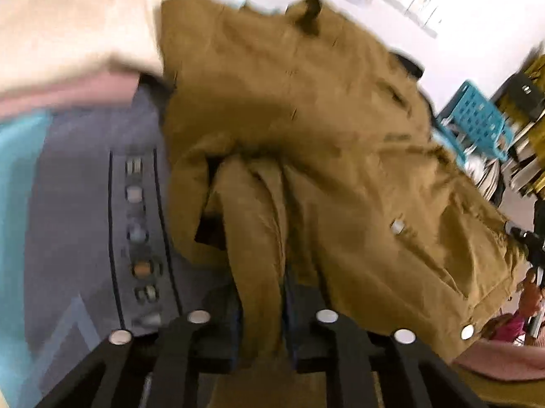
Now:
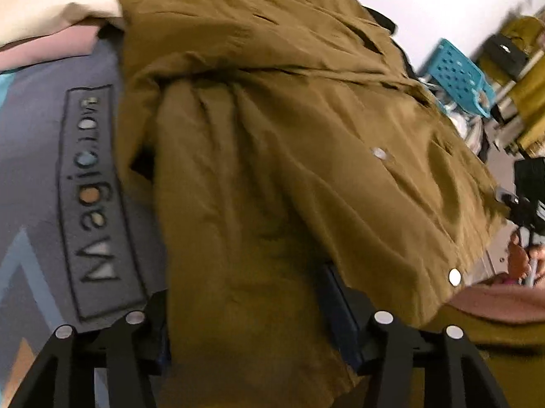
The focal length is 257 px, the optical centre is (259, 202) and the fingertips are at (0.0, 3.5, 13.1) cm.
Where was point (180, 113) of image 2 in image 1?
[235, 192]
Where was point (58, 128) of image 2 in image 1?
[105, 194]
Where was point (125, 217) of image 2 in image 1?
[175, 292]
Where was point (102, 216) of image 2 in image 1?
[155, 290]
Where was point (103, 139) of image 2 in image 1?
[152, 210]
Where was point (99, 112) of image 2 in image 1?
[145, 178]
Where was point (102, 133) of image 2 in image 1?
[150, 203]
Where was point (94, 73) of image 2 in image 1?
[137, 133]
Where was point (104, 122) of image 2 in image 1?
[152, 190]
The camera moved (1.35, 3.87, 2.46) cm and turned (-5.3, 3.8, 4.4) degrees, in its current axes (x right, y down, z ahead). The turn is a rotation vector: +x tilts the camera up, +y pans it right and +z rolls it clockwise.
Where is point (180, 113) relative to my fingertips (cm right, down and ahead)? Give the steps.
Match in image 1: (235, 192)
Lens distortion: too large to triangulate
Estimated depth: about 12.5 cm
Right of the camera: about -4.2 cm
Down from the camera: about -4.7 cm
Offset = (right, down, depth) - fingertips = (-4.2, -4.7, 12.5) - (0.0, 3.5, 13.1) = (-4.2, -8.2, -0.6) cm
Between the fingers? no
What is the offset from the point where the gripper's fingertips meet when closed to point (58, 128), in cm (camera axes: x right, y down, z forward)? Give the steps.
Match in image 1: (105, 194)
Lens distortion: too large to triangulate
Estimated depth: about 13.2 cm
Right of the camera: about -14.0 cm
Down from the camera: about -5.1 cm
Offset = (right, down, depth) - fingertips = (-14.0, -5.1, 13.2) - (0.0, 3.5, 13.1) = (-14.0, -8.6, 0.1) cm
Between the fingers? no
